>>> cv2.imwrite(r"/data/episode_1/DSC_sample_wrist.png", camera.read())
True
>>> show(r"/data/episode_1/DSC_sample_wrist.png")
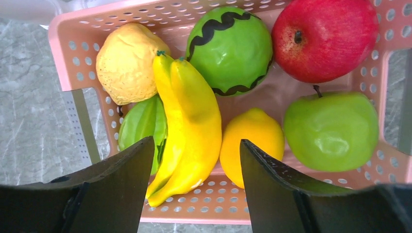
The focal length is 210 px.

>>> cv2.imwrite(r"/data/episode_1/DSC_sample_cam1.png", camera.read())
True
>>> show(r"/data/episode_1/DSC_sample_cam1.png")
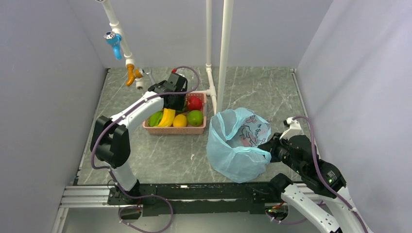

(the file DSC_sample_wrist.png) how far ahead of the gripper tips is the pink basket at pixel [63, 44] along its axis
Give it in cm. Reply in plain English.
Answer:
Moving straight along its axis, the tool tip reaches the level of the pink basket at pixel [63, 44] after 9.0 cm.
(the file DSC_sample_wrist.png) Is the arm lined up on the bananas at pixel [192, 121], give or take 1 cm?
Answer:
No
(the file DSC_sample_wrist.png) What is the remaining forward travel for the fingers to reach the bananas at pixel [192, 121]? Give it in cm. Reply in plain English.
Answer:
In the gripper's forward direction, the gap from the tips to the bananas at pixel [192, 121] measures 3.5 cm.
